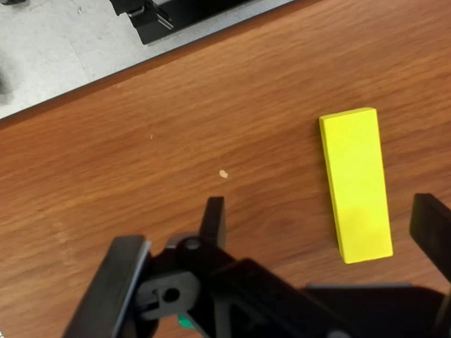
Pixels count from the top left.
Operator: Is the long yellow block @ (357, 188) lost if only the left half of the frame is kept?
Robot: yes
Operator: Which vertical rule-of-thirds line is the long yellow block @ (357, 188) farther from: left or right?
Robot: left
